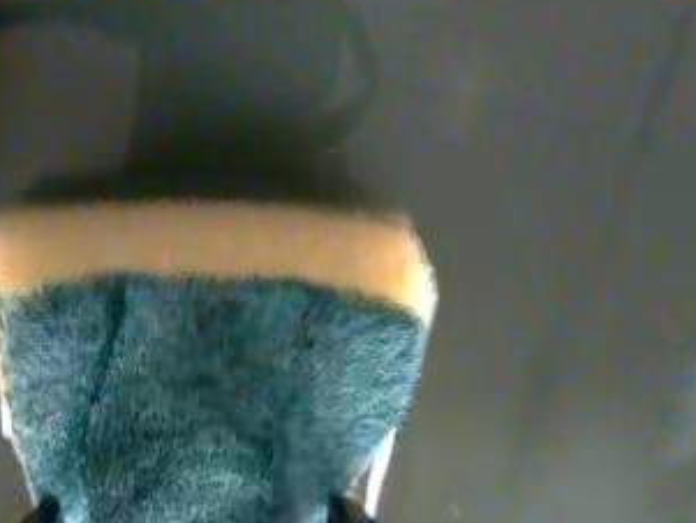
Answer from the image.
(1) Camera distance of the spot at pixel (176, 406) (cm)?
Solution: 8.3 centimeters
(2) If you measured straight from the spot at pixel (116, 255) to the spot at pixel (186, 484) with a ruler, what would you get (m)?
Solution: 0.028 meters
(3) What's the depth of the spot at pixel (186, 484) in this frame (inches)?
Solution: 3.4 inches
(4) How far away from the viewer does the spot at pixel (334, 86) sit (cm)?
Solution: 10.2 centimeters
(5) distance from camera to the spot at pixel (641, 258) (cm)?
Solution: 11.6 centimeters
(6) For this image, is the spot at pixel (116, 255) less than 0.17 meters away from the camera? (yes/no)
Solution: Yes
